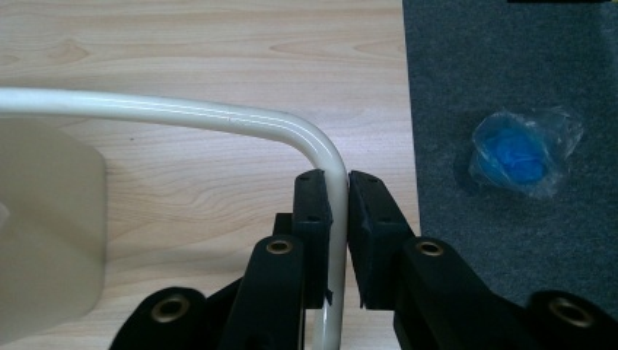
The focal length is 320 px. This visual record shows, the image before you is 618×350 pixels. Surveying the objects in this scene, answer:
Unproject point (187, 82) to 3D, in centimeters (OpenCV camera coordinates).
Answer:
(-10.9, -8.3, 28.4)

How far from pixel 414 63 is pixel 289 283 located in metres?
1.060

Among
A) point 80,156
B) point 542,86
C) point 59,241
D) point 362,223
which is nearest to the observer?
point 362,223

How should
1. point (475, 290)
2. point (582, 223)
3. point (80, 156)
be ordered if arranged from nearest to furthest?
point (475, 290), point (80, 156), point (582, 223)

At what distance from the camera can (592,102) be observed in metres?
0.951

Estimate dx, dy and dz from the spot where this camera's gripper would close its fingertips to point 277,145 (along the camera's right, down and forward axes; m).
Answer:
(-0.035, -0.031, 0.154)

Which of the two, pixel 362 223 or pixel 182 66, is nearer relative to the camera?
pixel 362 223

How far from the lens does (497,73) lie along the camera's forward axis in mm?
977

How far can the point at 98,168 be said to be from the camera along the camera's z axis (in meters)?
0.257

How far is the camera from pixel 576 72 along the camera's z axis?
975 mm

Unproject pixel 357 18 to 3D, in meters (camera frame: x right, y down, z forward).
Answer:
(0.046, -0.145, 0.292)

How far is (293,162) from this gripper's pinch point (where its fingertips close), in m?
0.153

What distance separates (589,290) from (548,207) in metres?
0.233

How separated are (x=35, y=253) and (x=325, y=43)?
26.3 centimetres

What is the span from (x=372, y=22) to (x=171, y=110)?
240 millimetres

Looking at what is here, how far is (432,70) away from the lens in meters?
0.987

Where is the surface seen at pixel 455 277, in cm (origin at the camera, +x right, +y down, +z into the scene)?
(2.9, 2.0, 6.2)

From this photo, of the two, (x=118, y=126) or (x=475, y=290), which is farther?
(x=118, y=126)

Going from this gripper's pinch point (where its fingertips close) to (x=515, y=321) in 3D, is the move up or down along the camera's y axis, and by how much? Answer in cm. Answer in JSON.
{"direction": "down", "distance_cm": 1.8}

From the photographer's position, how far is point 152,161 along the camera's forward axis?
0.268 m

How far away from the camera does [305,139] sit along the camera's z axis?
0.113 metres

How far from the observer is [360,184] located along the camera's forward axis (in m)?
0.098

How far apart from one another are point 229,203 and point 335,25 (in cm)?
18.7

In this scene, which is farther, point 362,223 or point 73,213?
point 73,213

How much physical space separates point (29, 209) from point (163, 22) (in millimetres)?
204

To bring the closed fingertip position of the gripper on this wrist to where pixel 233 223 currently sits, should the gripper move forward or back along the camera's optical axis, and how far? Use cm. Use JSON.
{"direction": "forward", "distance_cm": 14.1}

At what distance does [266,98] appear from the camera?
0.277m
